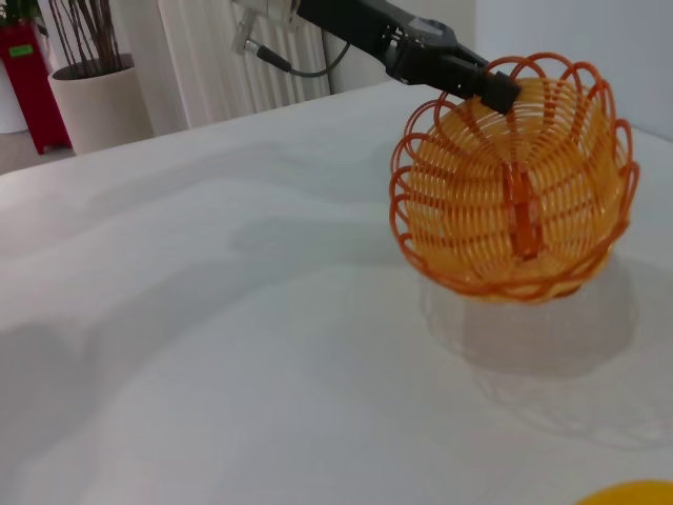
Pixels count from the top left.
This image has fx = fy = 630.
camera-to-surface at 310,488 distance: 29 cm
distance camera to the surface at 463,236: 40 cm
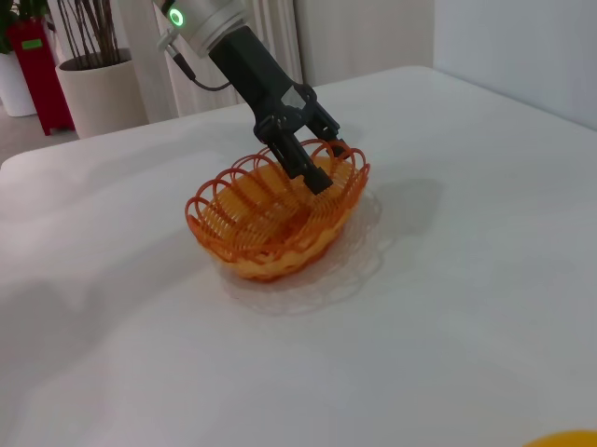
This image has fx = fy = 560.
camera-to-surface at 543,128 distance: 61 cm
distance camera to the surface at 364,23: 145 cm
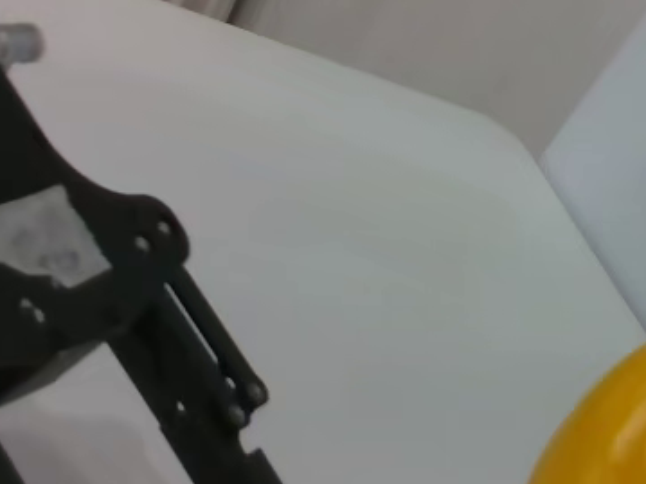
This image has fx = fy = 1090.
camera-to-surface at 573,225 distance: 61 cm
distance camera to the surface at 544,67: 104 cm
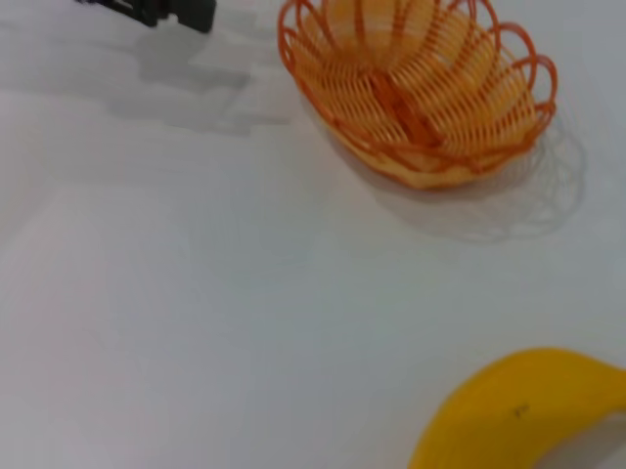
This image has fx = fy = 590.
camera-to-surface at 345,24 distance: 40 cm
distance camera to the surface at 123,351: 28 cm
